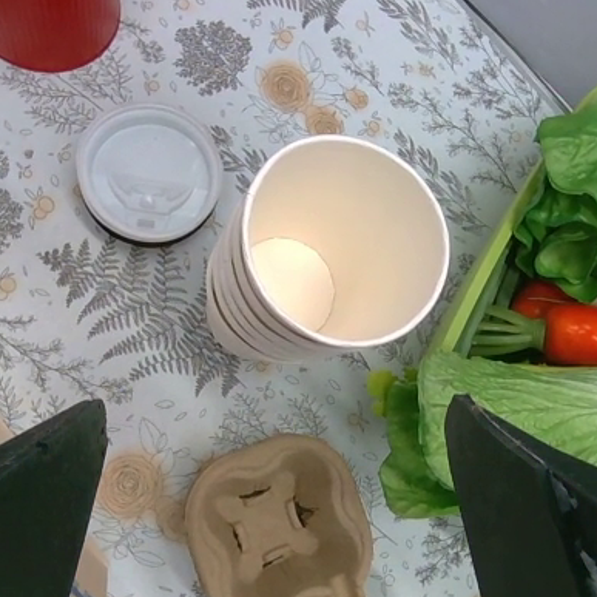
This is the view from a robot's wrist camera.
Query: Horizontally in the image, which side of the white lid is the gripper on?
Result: Right.
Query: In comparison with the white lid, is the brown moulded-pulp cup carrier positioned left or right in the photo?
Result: Right.
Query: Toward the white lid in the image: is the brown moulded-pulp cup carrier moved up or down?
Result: Up.
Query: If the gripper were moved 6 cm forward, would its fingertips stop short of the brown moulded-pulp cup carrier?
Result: Yes.
